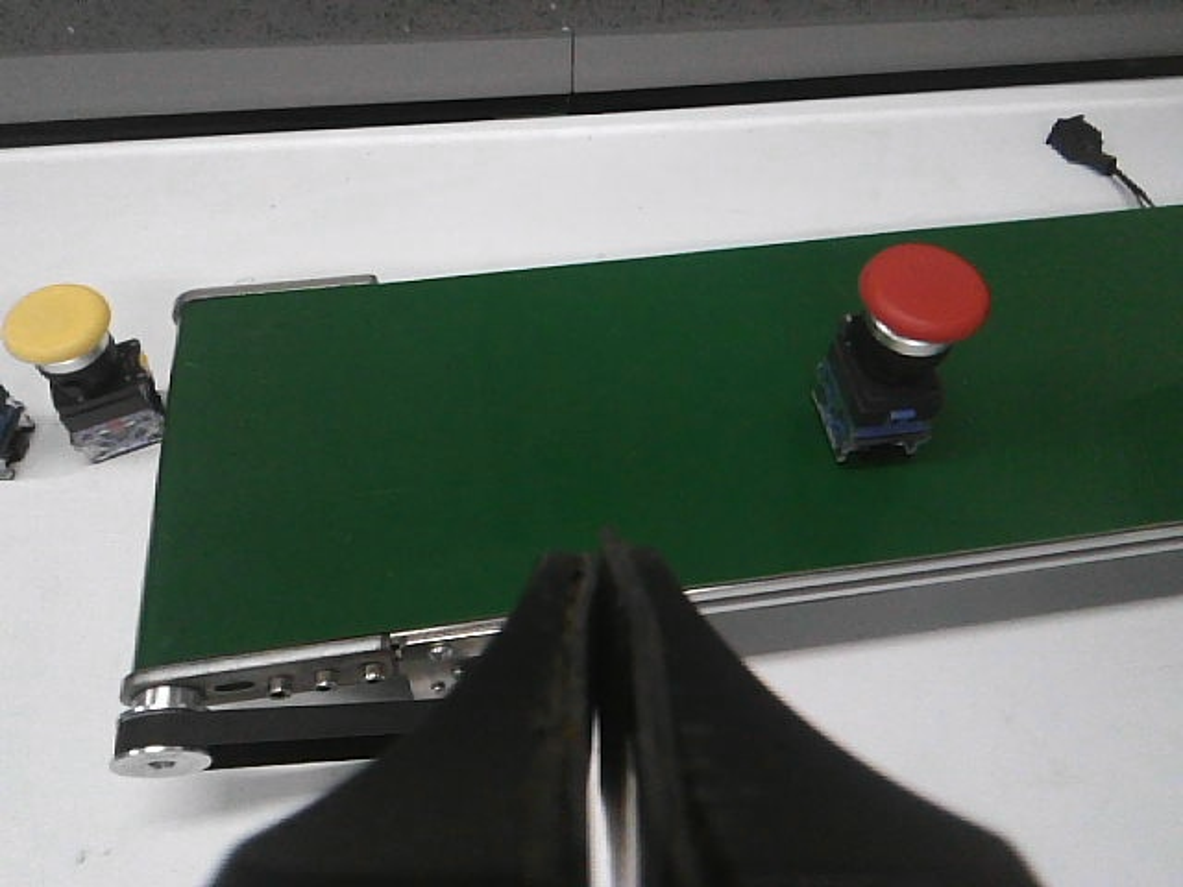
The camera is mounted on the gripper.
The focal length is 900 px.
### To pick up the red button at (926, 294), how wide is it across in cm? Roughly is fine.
About 4 centimeters

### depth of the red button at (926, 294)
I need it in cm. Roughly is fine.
About 28 centimeters

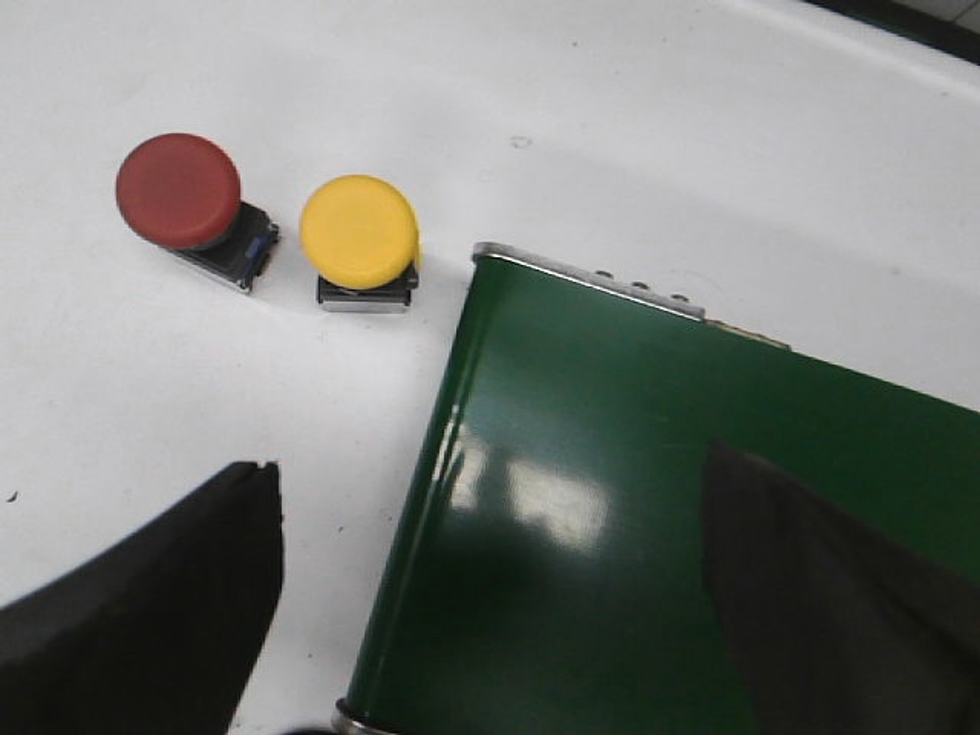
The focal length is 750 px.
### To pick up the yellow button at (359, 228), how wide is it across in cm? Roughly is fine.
About 4 centimeters

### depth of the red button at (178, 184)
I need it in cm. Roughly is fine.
About 24 centimeters

